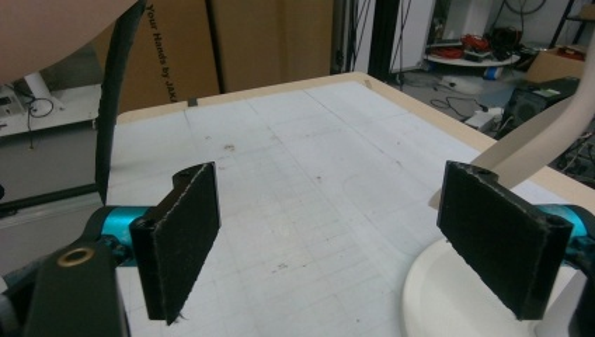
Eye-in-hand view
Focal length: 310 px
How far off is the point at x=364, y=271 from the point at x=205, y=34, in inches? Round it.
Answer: 71 in
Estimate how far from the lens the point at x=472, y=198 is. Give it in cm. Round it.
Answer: 9 cm
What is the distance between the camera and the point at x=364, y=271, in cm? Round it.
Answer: 28 cm
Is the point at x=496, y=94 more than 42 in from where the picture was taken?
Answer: yes
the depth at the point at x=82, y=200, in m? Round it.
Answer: 1.35 m
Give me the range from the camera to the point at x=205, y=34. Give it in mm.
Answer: 1758 mm
